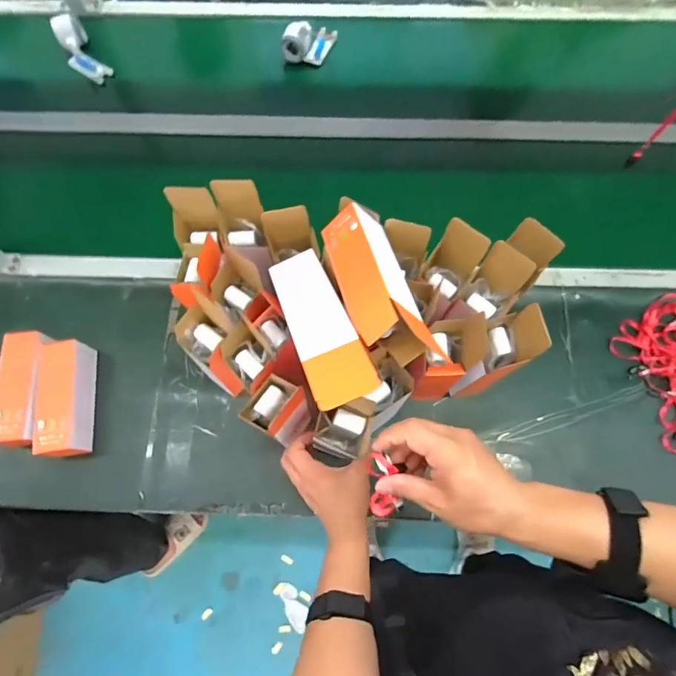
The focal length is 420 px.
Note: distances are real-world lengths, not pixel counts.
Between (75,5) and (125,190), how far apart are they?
40.9 cm

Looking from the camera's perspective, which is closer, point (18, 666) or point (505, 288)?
point (505, 288)

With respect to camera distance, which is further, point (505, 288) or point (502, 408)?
point (502, 408)

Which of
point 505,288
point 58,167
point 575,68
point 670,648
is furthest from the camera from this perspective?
point 575,68

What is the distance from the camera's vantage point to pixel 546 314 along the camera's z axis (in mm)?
762

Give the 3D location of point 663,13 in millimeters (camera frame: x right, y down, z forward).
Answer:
(737, -734, 952)

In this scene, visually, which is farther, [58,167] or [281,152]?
[281,152]

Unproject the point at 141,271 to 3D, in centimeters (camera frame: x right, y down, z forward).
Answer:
(-38.3, -13.0, 82.2)

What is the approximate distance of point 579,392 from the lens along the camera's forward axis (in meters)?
0.713

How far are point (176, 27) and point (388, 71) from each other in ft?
2.337

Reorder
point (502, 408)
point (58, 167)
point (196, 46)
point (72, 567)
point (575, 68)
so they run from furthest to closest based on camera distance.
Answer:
point (196, 46) → point (575, 68) → point (58, 167) → point (72, 567) → point (502, 408)

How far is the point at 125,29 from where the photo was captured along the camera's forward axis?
1295 millimetres

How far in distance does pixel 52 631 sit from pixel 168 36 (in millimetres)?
1854

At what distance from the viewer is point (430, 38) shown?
121.0 centimetres

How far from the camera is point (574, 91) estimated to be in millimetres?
1204

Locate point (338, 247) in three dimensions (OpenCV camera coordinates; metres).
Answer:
(0.000, -0.112, 0.517)

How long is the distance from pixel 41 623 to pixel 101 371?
1090 millimetres

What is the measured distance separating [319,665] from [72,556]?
65.2cm

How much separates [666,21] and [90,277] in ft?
4.405

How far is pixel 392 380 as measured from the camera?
56.0 centimetres

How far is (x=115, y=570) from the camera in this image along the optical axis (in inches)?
38.09

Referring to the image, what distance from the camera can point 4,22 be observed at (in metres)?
1.153

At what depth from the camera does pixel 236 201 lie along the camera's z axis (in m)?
0.585
